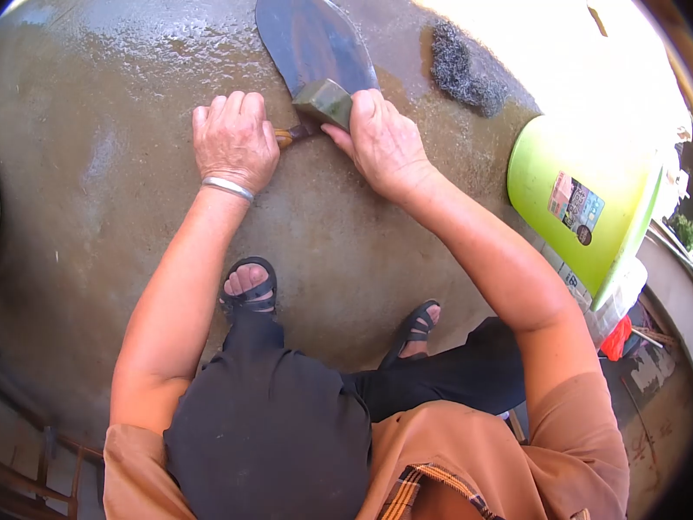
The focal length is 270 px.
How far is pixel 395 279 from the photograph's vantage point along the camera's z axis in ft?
1.739

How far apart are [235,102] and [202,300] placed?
0.667ft

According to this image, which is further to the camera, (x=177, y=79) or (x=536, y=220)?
(x=536, y=220)

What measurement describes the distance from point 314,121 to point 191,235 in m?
0.193

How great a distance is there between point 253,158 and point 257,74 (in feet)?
0.378

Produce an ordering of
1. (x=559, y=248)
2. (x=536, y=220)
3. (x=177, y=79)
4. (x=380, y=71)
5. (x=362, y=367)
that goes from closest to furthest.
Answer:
(x=177, y=79)
(x=380, y=71)
(x=559, y=248)
(x=536, y=220)
(x=362, y=367)

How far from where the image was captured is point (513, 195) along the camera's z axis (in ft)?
1.512

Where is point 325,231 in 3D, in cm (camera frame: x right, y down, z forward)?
(-3.3, -4.4, 40.9)

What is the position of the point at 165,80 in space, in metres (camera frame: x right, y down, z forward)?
(-0.200, -0.210, 0.197)

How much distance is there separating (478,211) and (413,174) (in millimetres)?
78

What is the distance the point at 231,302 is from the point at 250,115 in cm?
27.7

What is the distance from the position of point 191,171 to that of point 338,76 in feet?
0.717

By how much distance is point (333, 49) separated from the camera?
0.804 ft

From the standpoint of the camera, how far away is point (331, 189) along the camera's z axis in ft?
1.213

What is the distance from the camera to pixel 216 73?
222mm

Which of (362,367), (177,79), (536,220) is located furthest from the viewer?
(362,367)

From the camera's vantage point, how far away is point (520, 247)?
0.763ft

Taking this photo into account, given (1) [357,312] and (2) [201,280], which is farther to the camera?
(1) [357,312]

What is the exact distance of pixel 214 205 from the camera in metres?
0.239

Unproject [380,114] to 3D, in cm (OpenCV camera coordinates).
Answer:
(3.8, -14.9, 24.2)

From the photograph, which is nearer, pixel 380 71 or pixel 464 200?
pixel 464 200

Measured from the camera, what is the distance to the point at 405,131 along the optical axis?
0.829 ft

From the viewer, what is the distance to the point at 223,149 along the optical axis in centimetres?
23.0
